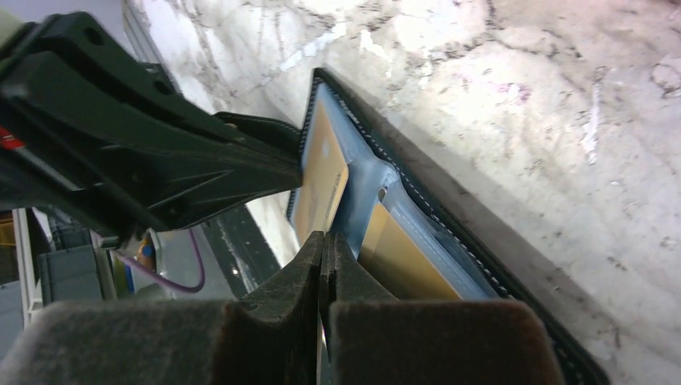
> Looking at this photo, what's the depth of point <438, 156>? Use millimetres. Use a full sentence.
Point <438, 156> lies at roughly 127 mm from the camera.
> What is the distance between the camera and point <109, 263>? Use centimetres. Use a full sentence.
Point <109, 263> lies at roughly 193.7 cm from the camera.
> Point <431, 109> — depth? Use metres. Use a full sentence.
The distance between the lens and point <431, 109> is 0.125 m.
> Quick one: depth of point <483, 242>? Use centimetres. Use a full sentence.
Point <483, 242> lies at roughly 12.0 cm from the camera.
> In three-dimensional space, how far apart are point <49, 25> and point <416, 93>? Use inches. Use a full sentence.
Point <416, 93> lies at a distance from point <49, 25> of about 6.0 in.
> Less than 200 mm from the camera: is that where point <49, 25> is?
yes
